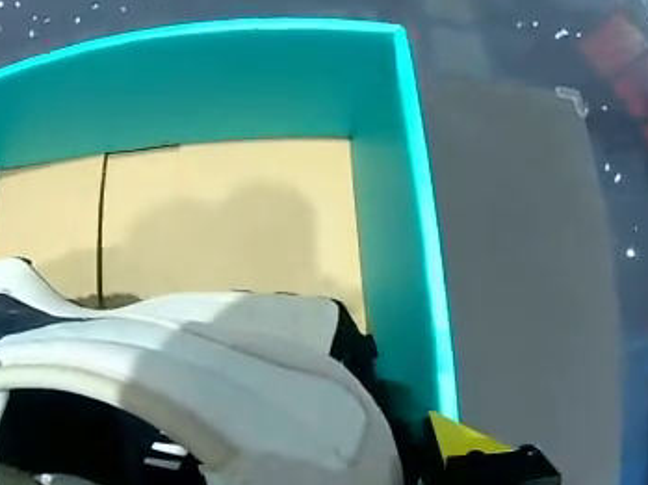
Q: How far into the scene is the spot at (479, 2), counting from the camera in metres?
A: 0.397
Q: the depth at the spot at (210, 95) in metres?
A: 0.245
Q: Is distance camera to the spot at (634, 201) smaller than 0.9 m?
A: Yes
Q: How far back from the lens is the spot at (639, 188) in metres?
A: 0.371
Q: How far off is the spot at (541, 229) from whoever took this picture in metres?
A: 0.337
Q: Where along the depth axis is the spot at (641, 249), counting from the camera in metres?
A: 0.353
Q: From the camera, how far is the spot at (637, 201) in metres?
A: 0.366
